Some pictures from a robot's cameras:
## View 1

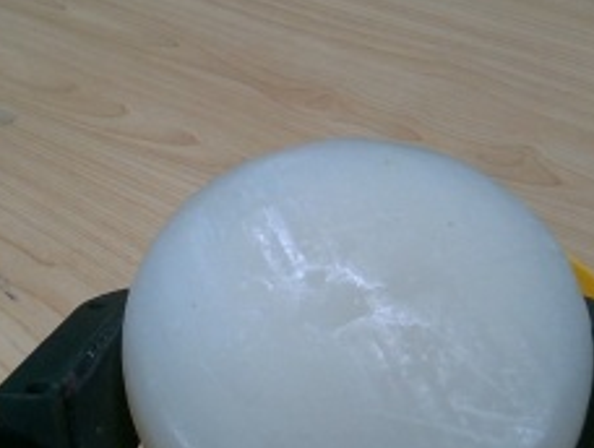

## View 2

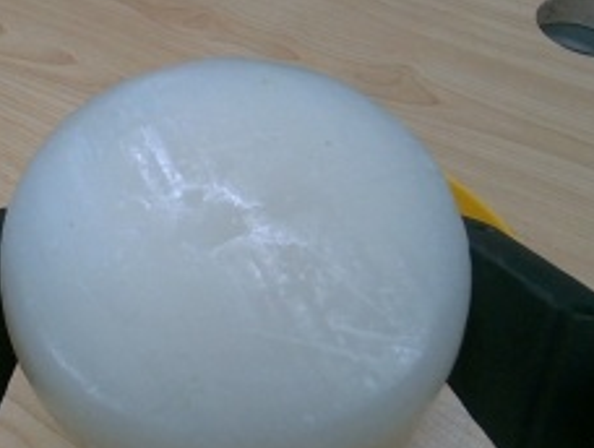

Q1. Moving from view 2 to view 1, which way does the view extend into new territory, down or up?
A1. up

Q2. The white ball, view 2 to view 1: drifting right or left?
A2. right

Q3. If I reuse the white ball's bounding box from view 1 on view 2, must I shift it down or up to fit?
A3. up

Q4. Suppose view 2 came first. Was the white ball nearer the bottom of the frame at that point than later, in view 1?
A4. no

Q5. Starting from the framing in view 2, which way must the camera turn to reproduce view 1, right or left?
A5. left

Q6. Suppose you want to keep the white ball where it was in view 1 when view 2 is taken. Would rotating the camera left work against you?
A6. no

